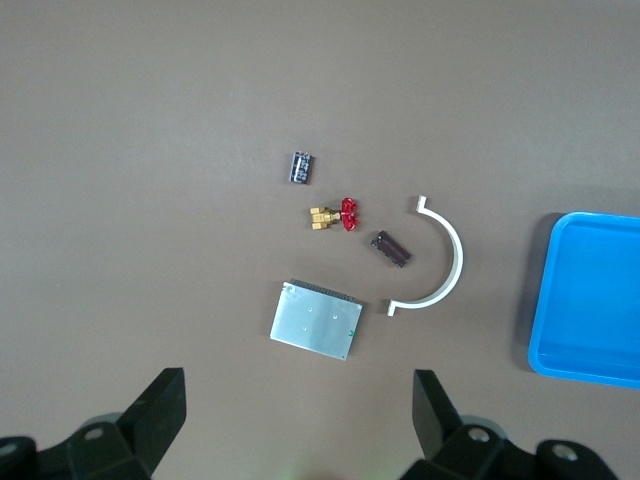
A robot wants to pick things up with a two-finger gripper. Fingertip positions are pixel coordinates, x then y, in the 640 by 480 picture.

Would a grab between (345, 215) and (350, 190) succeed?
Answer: No

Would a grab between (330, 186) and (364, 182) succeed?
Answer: No

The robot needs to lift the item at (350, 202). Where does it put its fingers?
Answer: [[335, 214], [362, 212]]

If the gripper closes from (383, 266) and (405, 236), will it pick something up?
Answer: Yes

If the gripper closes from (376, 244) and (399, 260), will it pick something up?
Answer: No

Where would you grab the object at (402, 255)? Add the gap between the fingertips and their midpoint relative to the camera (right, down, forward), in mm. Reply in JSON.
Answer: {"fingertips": [[381, 259], [400, 237]], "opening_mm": 48, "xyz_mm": [109, 7, 626]}

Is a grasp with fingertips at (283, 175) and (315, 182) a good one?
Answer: Yes

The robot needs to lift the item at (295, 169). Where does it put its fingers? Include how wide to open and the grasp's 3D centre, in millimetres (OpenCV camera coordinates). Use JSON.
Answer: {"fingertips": [[287, 165], [315, 172]], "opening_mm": 46, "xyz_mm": [-35, -121, 621]}

